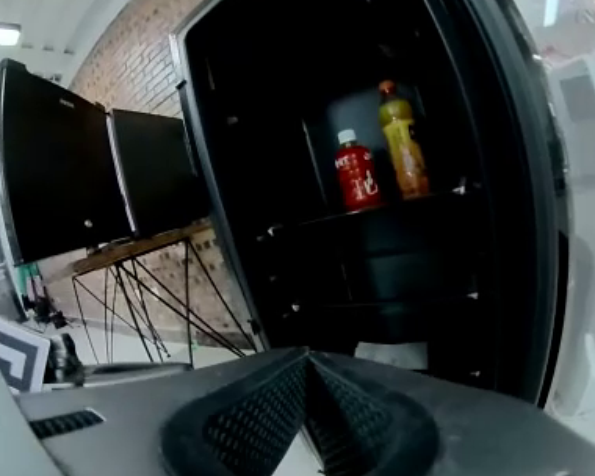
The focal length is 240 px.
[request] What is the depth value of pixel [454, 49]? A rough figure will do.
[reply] I'd say 6 inches.
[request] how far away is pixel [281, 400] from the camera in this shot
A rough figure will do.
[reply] The camera is 3 inches from pixel [281, 400].
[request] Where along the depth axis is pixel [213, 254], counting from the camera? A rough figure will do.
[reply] Roughly 50 inches.
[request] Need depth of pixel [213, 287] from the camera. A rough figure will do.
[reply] 51 inches, roughly.
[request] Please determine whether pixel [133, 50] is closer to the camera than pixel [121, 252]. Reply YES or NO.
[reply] NO.
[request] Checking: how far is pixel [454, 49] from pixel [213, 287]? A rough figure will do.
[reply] About 55 inches apart.
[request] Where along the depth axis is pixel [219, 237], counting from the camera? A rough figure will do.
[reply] The depth is 14 inches.
